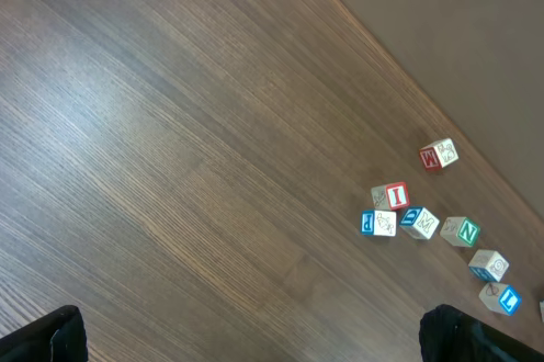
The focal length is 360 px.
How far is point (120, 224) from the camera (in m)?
0.38
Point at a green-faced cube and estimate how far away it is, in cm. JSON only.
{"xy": [460, 232], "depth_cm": 46.0}
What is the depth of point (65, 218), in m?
0.37
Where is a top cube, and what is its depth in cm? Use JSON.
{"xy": [438, 154], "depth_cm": 45.9}
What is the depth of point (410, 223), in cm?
44.4
